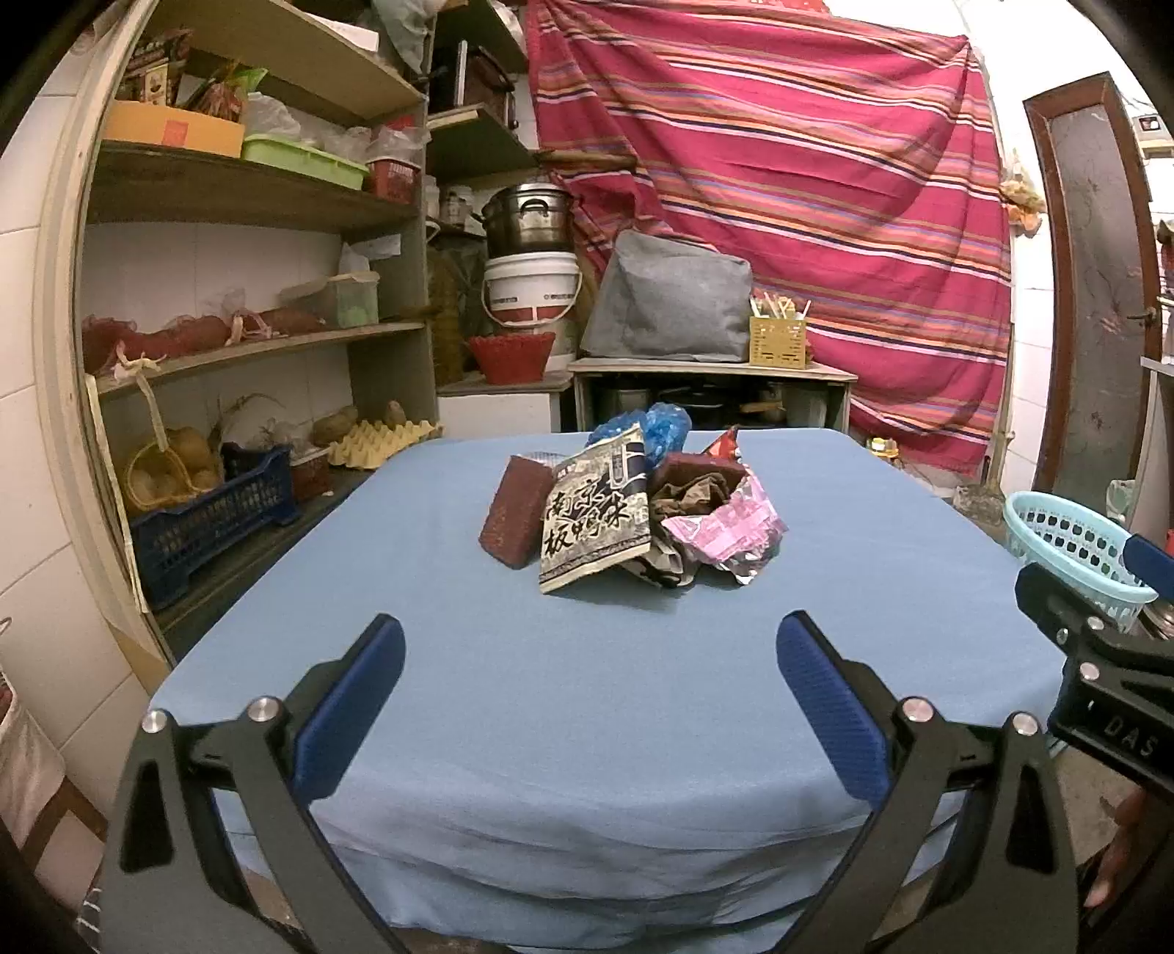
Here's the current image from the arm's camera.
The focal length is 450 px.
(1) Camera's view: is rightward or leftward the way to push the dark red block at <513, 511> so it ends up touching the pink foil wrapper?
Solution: rightward
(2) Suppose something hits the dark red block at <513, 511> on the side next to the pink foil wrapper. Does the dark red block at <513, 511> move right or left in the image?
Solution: left
